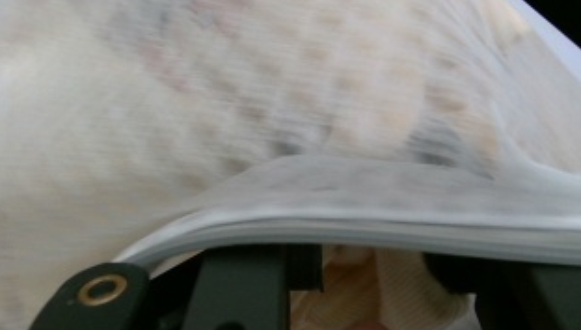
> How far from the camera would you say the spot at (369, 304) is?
9.2 centimetres
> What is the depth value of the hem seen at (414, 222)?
6.6 centimetres
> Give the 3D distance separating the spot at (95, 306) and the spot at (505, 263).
6.2 centimetres
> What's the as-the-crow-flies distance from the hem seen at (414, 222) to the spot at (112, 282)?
4.8 centimetres
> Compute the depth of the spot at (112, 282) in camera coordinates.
6.4 centimetres
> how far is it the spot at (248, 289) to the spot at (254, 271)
0.4 centimetres
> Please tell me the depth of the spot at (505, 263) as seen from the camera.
6.3 centimetres
